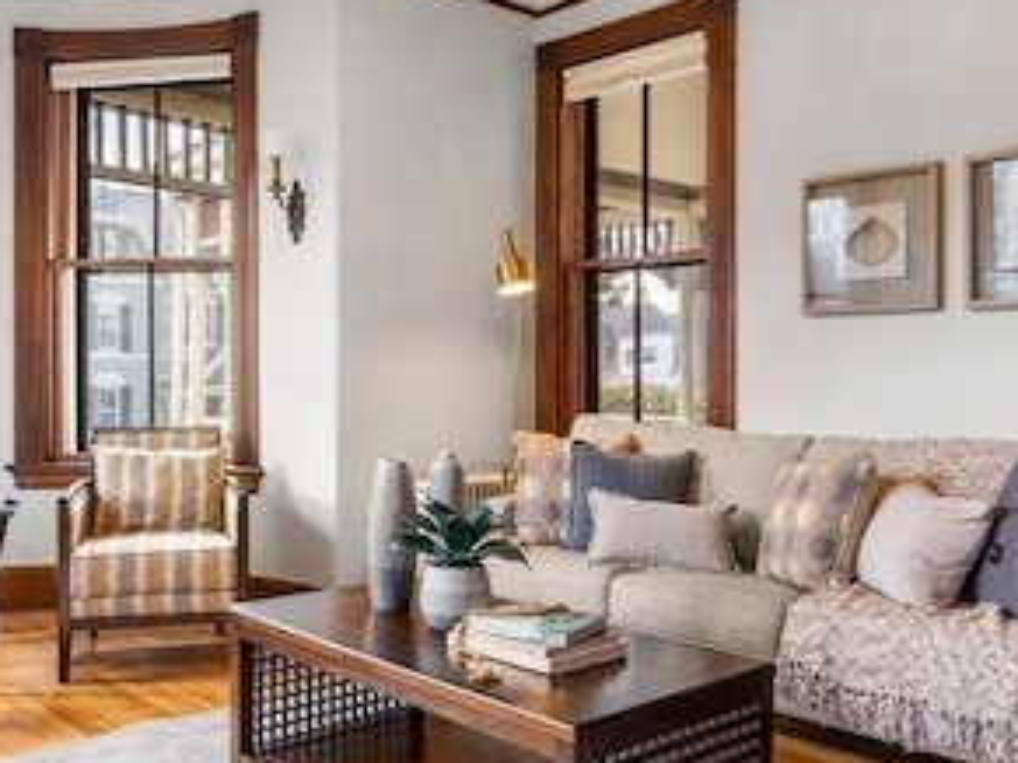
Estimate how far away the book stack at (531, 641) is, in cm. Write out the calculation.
Edges: (457, 640), (628, 644)
True size ≈ 37.3 cm
Size in the image = √((628 − 457)² + (644 − 640)²) = 171 px
Focal length ≈ 1100 px
Distance = focal length × true size ÷ size in the image = 1100 × 37.3 ÷ 171 = 239.9 cm
